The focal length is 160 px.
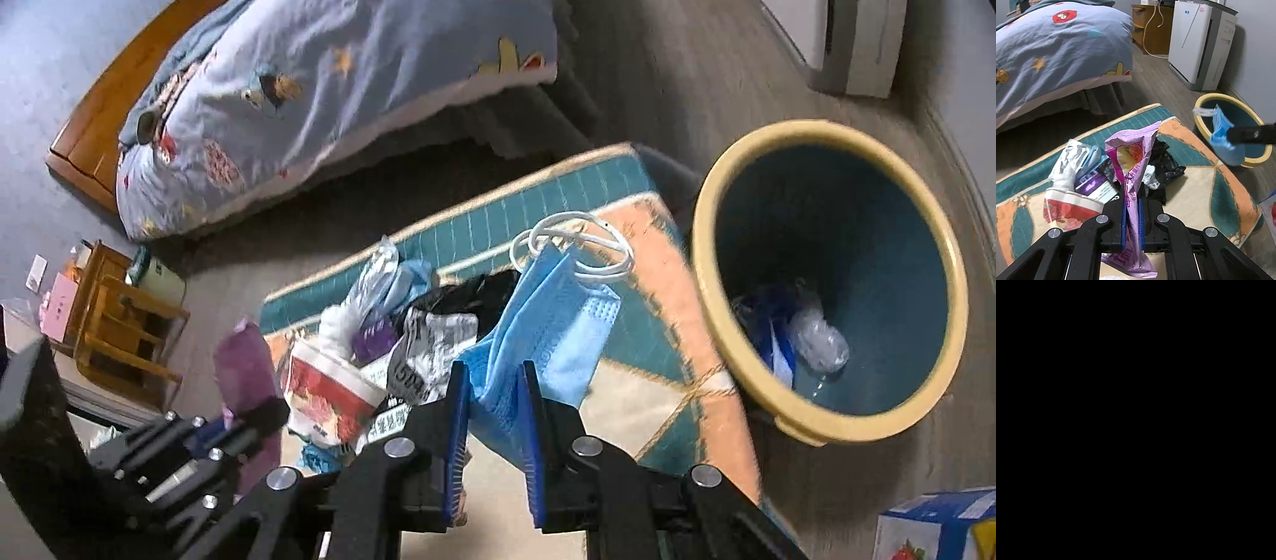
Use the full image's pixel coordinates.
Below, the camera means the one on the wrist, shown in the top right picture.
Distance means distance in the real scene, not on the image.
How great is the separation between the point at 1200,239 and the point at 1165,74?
44.02 inches

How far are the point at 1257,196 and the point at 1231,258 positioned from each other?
0.671m

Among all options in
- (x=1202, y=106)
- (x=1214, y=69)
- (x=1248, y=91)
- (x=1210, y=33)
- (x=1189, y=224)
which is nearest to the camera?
(x=1189, y=224)

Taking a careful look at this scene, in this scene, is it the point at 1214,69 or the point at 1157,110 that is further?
the point at 1214,69

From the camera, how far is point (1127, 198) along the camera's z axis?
94 millimetres

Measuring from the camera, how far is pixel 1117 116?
62.8cm

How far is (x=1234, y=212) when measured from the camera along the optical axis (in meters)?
0.238

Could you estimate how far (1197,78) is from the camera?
0.848 meters

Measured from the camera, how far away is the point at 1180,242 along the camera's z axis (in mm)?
57

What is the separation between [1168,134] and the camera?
35.7 cm

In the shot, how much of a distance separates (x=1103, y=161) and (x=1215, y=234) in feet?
0.787

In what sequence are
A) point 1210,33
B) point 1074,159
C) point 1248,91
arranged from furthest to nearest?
point 1248,91
point 1210,33
point 1074,159

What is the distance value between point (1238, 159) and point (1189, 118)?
61.8cm

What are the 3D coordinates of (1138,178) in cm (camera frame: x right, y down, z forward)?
(0.2, 2.5, 10.0)

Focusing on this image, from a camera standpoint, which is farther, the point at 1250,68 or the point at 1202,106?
the point at 1250,68

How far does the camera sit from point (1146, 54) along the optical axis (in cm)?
128.8

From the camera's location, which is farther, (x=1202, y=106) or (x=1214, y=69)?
(x=1214, y=69)

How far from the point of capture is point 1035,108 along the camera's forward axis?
1.529ft

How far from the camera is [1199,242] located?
63 millimetres

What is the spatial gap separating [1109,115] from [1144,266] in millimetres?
571

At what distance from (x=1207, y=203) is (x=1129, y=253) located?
0.734ft

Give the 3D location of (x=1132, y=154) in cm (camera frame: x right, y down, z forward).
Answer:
(-0.2, 1.1, 11.5)

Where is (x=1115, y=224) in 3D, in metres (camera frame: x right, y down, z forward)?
(-0.011, 0.045, 0.074)
